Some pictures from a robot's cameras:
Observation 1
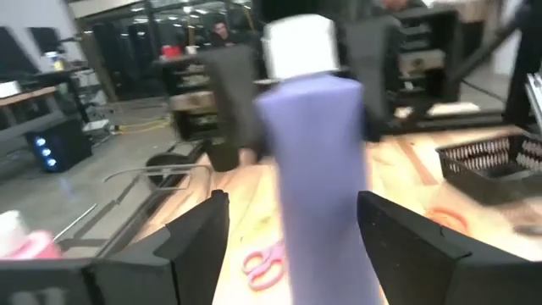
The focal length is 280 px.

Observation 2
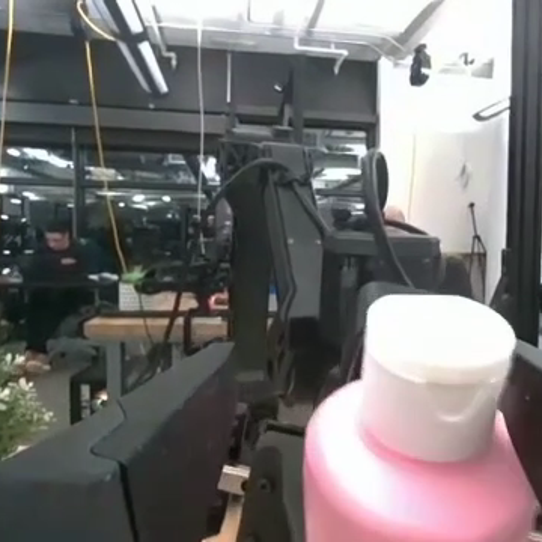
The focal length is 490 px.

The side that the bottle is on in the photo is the right.
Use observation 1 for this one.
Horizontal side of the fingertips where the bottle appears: left
